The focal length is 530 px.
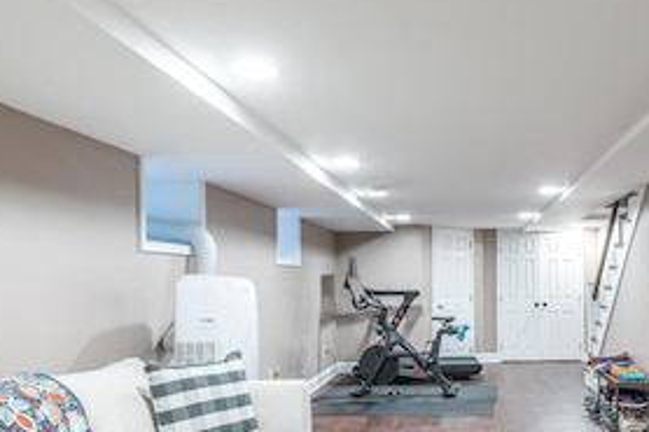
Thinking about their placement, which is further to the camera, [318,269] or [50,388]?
[318,269]

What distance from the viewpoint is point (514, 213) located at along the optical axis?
6.38 m

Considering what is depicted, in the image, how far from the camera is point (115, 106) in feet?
8.93

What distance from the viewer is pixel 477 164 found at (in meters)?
3.96

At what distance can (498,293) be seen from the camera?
7.98m

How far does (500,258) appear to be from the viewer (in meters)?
8.05

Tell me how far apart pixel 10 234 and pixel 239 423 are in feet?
4.18

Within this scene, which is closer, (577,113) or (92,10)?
(92,10)

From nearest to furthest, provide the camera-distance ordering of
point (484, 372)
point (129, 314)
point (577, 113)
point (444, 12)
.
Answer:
point (444, 12) → point (577, 113) → point (129, 314) → point (484, 372)

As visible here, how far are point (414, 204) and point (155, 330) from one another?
3204mm

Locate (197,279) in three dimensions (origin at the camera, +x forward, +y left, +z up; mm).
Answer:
(3475, 675, -413)

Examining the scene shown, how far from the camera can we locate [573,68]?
2.15m

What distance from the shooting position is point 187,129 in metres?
3.02

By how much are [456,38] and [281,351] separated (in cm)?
439

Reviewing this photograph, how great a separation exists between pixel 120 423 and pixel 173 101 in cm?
137

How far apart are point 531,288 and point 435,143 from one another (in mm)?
5362

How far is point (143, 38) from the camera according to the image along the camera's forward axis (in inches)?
85.1

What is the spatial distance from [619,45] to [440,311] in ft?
21.3

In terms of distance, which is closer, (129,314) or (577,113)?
(577,113)

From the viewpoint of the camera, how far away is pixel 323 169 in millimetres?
4299

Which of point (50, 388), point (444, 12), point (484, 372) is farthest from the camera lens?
point (484, 372)

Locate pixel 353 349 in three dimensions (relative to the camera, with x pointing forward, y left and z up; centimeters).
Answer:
(809, -55, -207)

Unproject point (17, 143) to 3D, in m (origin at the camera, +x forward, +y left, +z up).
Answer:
(2.88, 1.25, 0.27)
